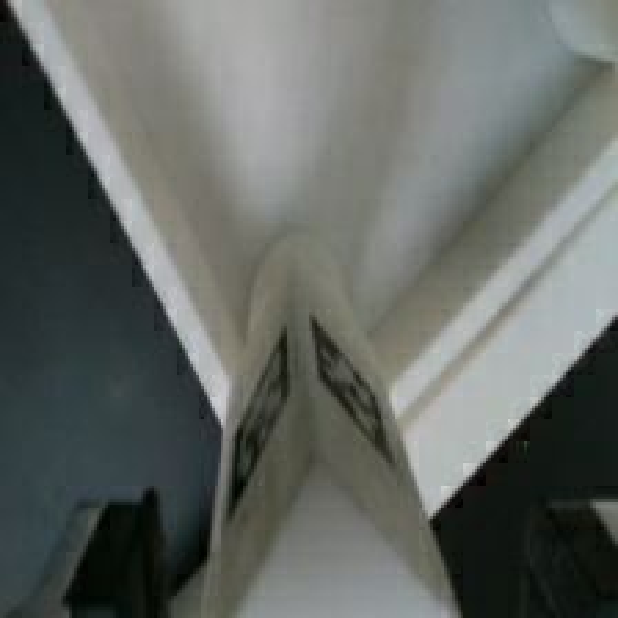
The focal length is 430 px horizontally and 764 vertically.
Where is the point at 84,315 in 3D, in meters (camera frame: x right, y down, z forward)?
(-0.077, 0.002, 0.147)

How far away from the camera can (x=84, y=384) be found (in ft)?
0.50

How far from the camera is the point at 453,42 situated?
139mm

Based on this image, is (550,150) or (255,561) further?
(550,150)

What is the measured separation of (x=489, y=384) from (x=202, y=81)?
0.10m

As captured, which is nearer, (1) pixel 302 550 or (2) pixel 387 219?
(1) pixel 302 550

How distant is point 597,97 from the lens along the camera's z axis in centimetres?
13.8

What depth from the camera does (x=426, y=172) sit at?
0.15 meters

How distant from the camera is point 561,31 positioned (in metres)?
0.14

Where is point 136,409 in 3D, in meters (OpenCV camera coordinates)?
(-0.063, 0.021, 0.155)

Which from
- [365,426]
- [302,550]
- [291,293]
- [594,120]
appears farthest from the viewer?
[594,120]

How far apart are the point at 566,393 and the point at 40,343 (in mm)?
192

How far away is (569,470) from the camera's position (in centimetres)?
17.8

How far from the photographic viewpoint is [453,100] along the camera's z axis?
14.2 centimetres

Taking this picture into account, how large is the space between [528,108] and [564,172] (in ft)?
0.07

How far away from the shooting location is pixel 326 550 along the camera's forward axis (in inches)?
2.43

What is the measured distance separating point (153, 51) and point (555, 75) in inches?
5.03

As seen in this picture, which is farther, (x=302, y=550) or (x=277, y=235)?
(x=277, y=235)

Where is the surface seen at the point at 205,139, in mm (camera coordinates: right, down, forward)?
(-34, -29, 137)

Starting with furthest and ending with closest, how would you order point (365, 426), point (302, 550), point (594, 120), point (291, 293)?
point (594, 120)
point (291, 293)
point (365, 426)
point (302, 550)

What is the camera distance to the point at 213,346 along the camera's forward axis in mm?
122

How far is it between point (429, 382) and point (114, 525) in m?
0.09

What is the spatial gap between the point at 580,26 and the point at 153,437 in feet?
0.52
